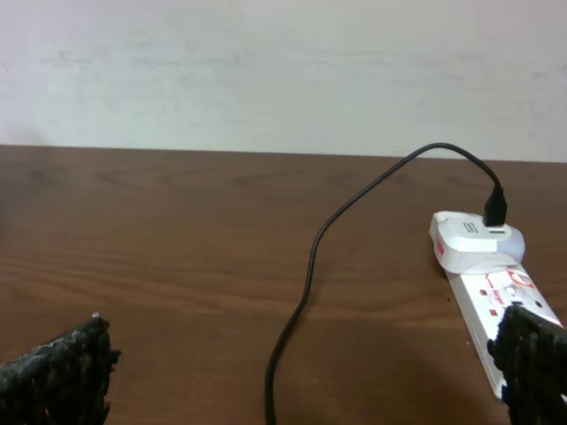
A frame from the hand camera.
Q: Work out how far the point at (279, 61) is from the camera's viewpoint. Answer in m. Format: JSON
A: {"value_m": 0.534}
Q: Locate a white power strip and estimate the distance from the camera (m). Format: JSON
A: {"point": [487, 283], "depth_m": 0.310}
